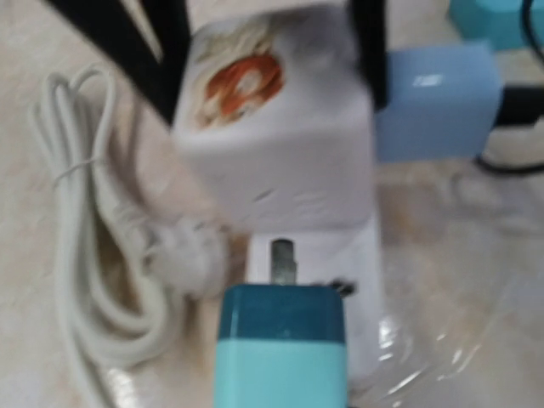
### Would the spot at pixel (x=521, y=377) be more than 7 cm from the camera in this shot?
yes

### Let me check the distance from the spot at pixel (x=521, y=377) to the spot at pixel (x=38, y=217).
The distance of the spot at pixel (x=521, y=377) from the spot at pixel (x=38, y=217) is about 24.6 cm.

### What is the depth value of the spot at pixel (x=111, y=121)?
The distance from the camera to the spot at pixel (x=111, y=121) is 22.4 cm.

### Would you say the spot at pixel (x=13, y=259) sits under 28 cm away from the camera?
yes

